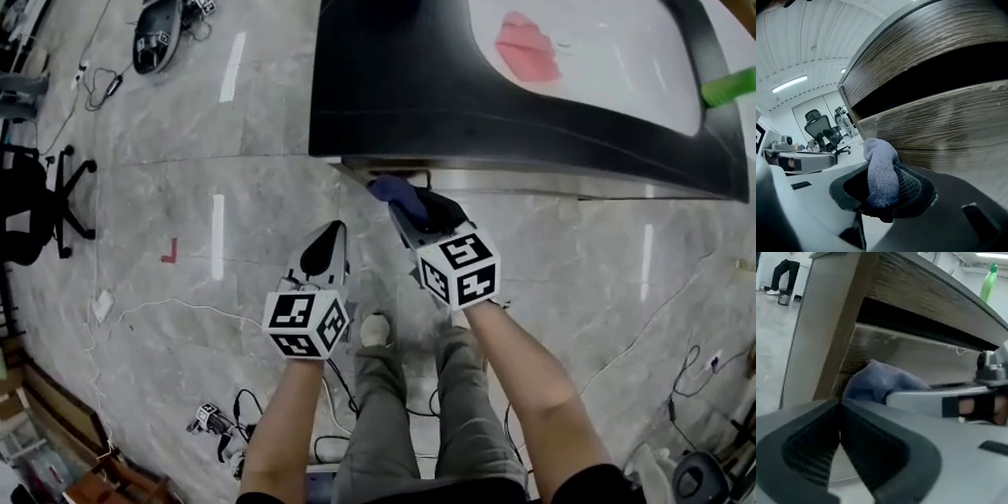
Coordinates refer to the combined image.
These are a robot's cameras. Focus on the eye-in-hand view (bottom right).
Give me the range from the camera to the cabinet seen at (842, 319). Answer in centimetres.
about 14.3 cm

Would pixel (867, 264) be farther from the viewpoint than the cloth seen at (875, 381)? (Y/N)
N

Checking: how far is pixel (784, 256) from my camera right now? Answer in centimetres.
about 206.4 cm

